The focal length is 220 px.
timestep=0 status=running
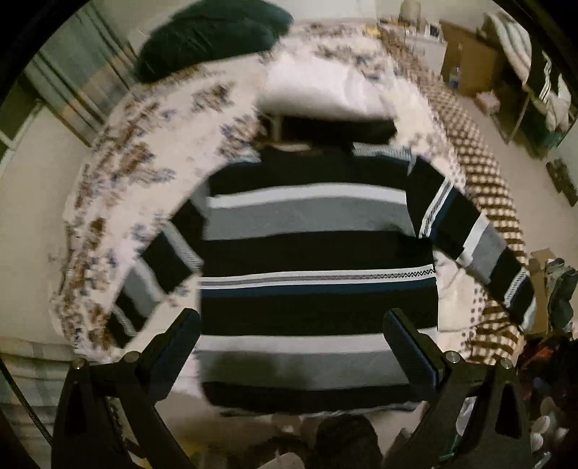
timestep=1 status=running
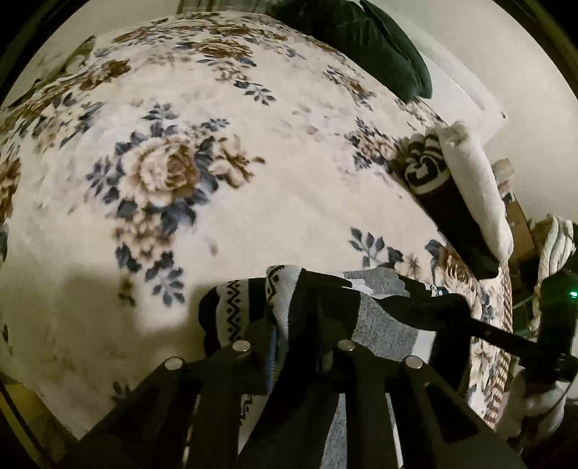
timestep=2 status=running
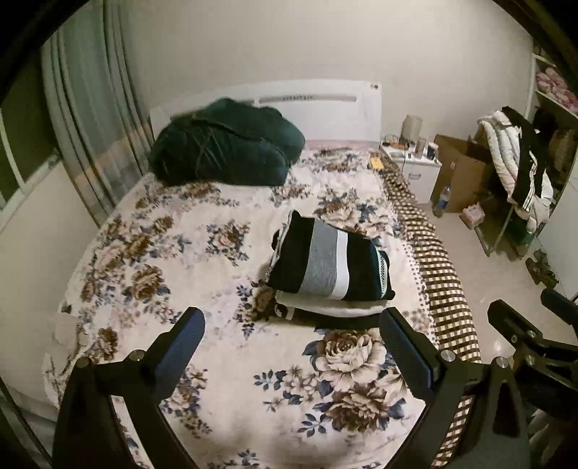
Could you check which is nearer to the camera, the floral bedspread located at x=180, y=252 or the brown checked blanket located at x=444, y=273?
the brown checked blanket
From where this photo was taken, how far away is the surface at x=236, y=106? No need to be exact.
115 cm
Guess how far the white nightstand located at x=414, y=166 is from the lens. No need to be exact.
135 cm
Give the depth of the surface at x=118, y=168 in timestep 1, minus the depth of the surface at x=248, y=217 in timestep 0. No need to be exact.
-24 cm
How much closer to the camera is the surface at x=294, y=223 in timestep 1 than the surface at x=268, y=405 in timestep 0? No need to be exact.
8 cm
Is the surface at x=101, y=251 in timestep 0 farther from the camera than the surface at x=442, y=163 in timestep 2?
nope
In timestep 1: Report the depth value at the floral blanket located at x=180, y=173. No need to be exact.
21 cm
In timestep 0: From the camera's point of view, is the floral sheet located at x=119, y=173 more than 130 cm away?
nope
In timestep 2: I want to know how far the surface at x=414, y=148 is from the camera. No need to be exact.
139 cm
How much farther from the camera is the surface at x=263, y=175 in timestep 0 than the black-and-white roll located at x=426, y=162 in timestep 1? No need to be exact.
12 cm
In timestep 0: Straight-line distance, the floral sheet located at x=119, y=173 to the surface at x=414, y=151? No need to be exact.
90 cm
